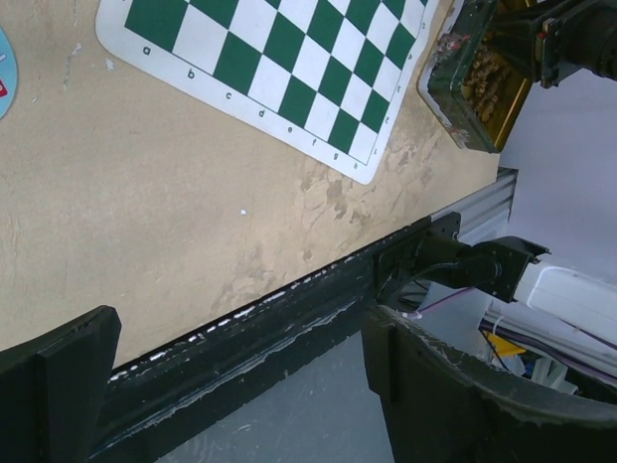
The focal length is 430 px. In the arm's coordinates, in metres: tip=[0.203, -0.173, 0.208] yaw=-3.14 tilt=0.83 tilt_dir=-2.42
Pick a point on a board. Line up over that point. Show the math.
Board: at (297, 64)
Going straight down, the gripper lands at: (70, 207)
Offset right in the picture ≈ 0.204 m
Offset up in the picture ≈ 0.103 m
Picture right, in the arm's axes = (cos(yaw), sin(yaw)) = (cos(-3.14), sin(-3.14)) = (-1.000, -0.002)
Picture up, in the arm's axes = (-sin(yaw), cos(yaw)) = (0.002, -1.000)
Move = offset right · picture right + offset up · picture up = 0.204 · (-1.000, -0.002) + 0.103 · (0.002, -1.000) = (-0.204, -0.103) m
New position = tip + move = (0.203, -0.173) + (-0.204, -0.103) = (-0.001, -0.276) m
Length of the move = √((-0.204)² + (-0.103)²) = 0.229 m
Already lined up (within 0.02 m)? 0.229 ≥ 0.02, so no
